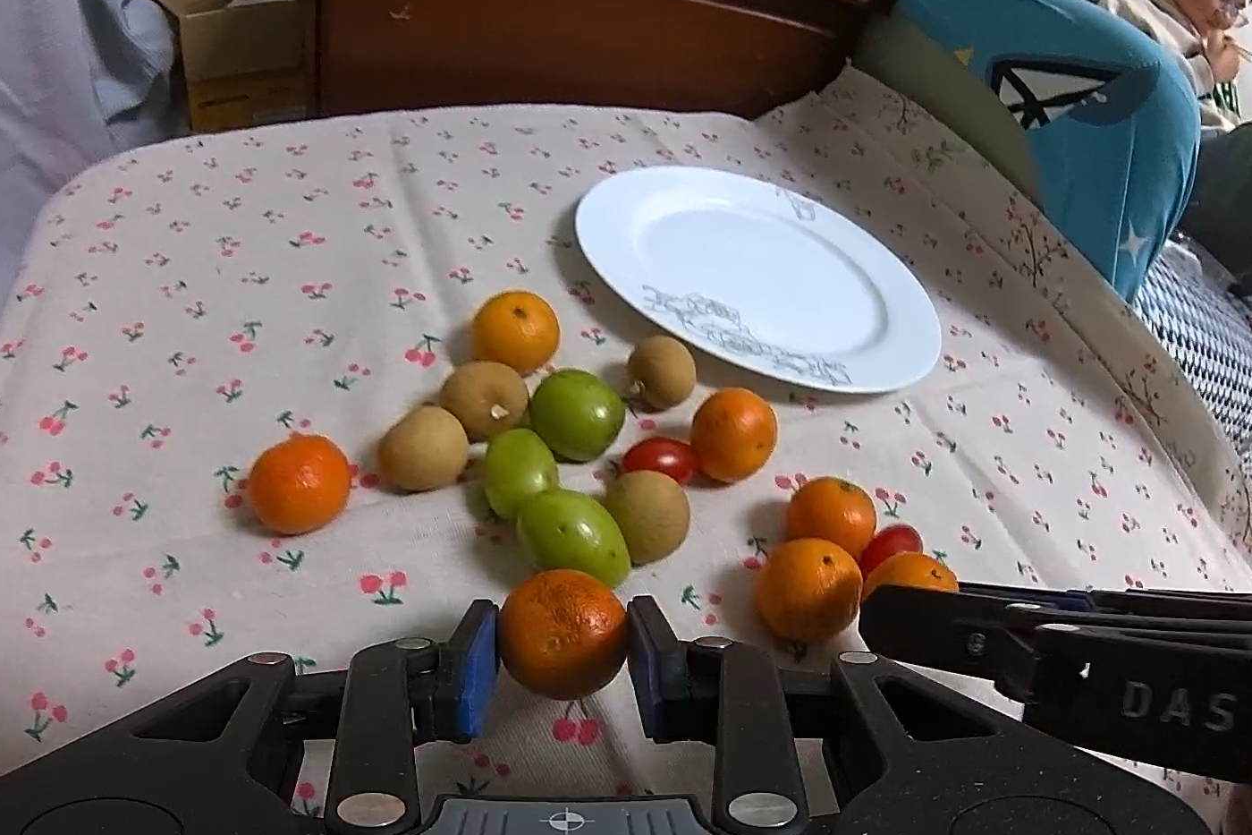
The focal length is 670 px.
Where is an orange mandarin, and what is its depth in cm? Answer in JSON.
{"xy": [565, 633], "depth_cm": 13.6}
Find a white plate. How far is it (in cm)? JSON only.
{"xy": [756, 275], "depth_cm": 33.7}
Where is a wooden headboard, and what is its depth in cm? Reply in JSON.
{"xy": [568, 6], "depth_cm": 42.5}
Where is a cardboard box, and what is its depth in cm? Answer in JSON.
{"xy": [237, 51], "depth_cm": 48.5}
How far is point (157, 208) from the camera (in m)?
0.31
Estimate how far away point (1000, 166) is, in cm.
35.9
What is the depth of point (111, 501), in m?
0.19
